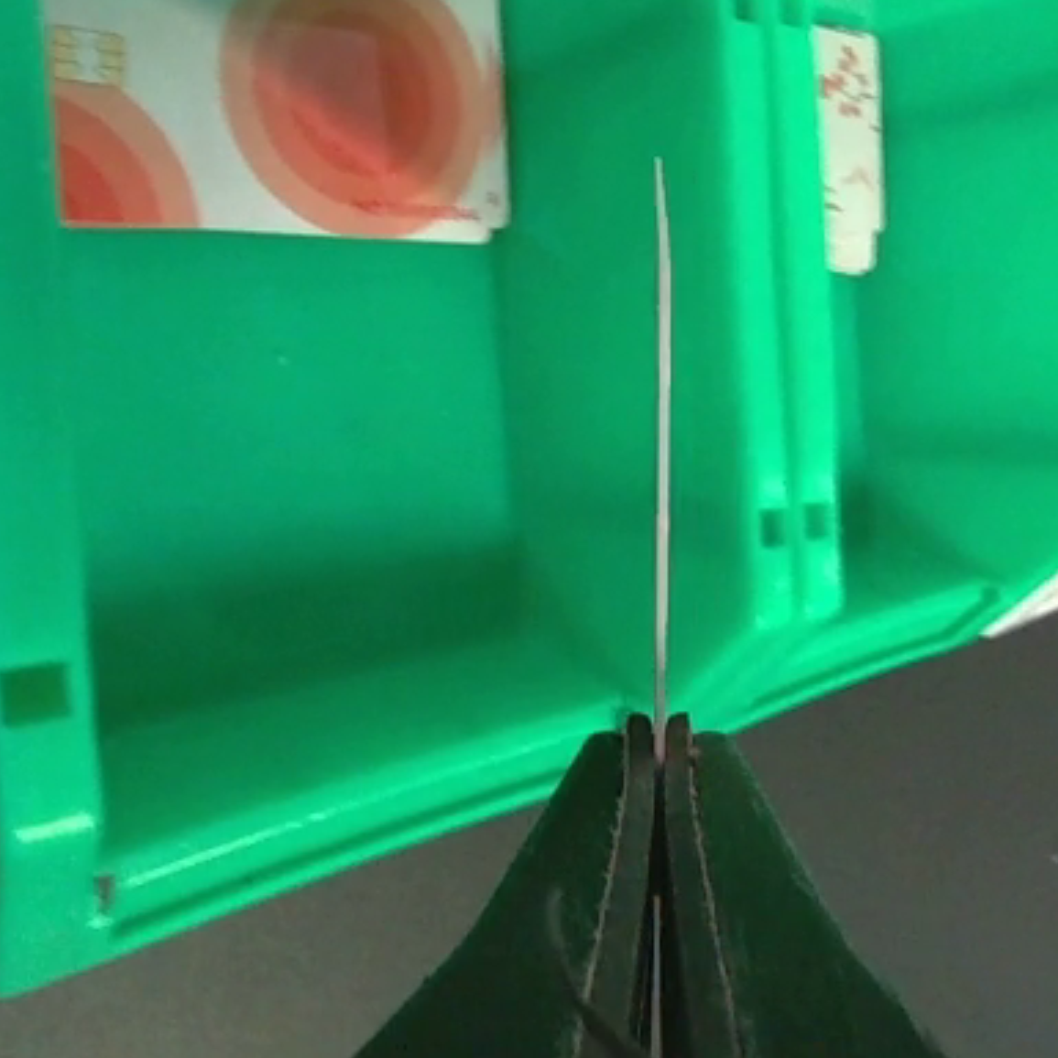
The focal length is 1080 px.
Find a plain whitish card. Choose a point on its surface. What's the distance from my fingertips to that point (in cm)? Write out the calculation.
Where the fingertips would meet: at (658, 785), depth ≈ 9.6 cm
Plain whitish card: at (847, 59), depth ≈ 29.0 cm
Forward = object depth - fingertip depth = 29.0 - 9.6 = 19.4 cm
Right of the fingertips ≈ 5.2 cm
Down from the fingertips ≈ -12.8 cm
Straight-line distance = √(forward² + right² + down²) = √(19.4² + 5.2² + (-12.8)²) = 23.8 cm
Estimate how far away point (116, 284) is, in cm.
19.2
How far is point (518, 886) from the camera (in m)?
0.06
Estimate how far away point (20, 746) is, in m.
0.12
